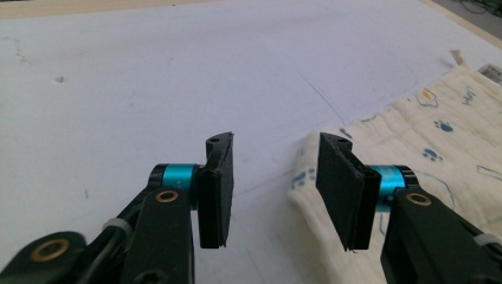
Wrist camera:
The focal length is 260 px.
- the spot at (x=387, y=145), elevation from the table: 0.000 m.
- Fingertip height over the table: 0.053 m.
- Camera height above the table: 0.142 m.
